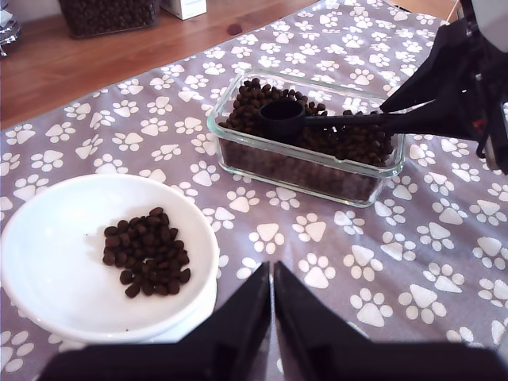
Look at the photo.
1. Suppose the arm on whichever side of the frame is closer handles the kibble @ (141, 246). Is that the right-side arm?
no
2. Suppose a half-photo thumbnail must exclude the kibble. Which half, right or left, should it show?
right
3. Cropping away the half of the image with the part of the white food bowl @ (57, 279), which half would be kept, left or right?
right
